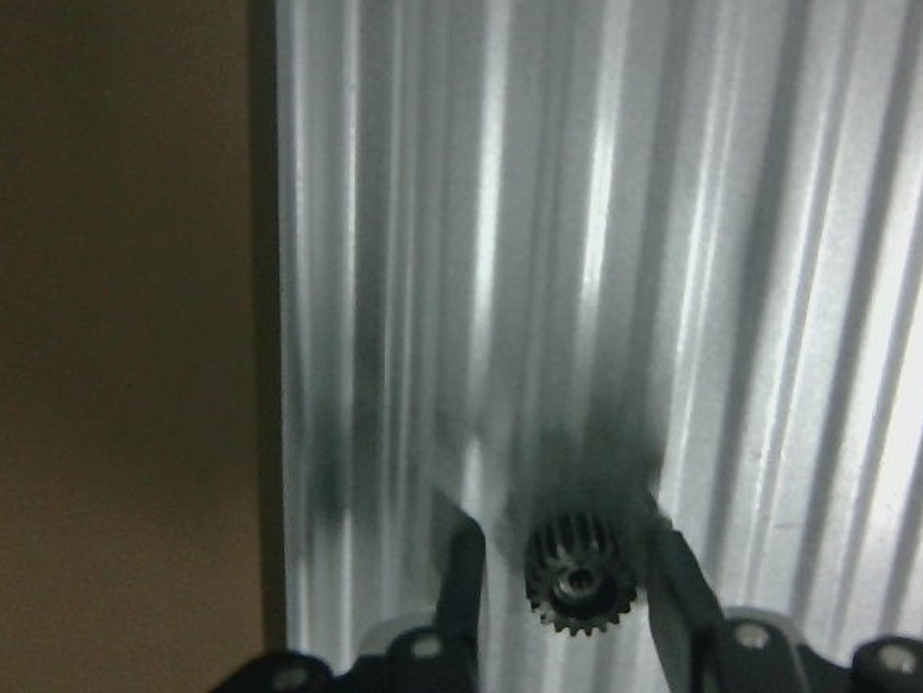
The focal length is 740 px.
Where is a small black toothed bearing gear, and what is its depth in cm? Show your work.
Location: (580, 577)
Endpoints: (550, 521), (602, 630)
Size in pixels = √((602 − 550)² + (630 − 521)²) = 121 px
True size ≈ 2.3 cm
Distance from the camera = focal length × true size / size in pixels = 740 × 2.3 / 121 = 14.1 cm
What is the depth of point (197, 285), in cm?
14.1
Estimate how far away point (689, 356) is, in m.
0.14
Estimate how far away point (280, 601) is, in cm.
15.9
